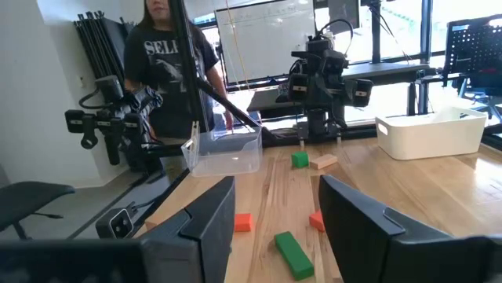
(1) Under 20 centimeters from my fingertips to the red block at (314, 224)?
[A] Yes
[B] No
Solution: B
(2) If I want the fingers aimed exactly at the green block at (288, 246), how do I shift them without going forward?
[A] 3.2 centimeters right and 20.0 centimeters up
[B] 3.2 centimeters right and 20.0 centimeters down
[C] 3.2 centimeters left and 20.0 centimeters up
[D] 3.2 centimeters left and 20.0 centimeters down
Solution: B
